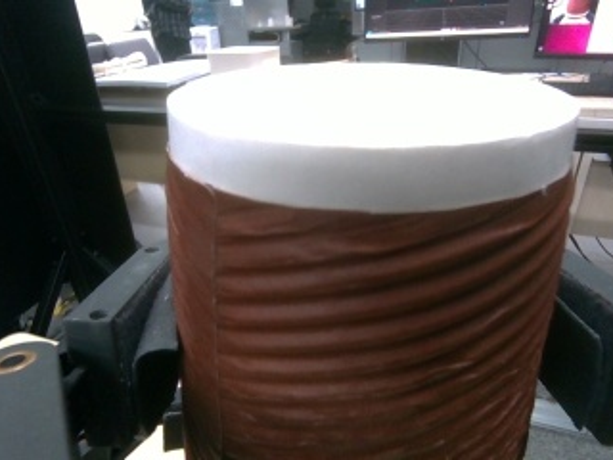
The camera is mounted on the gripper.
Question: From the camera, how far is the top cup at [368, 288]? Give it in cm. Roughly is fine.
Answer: 5 centimetres.

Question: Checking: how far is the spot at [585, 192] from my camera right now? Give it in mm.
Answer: 1262 millimetres.

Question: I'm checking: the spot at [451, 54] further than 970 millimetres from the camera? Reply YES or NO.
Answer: YES.

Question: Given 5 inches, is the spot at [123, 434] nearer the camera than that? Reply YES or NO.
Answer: YES.

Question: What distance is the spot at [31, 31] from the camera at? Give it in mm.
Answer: 1189 millimetres.

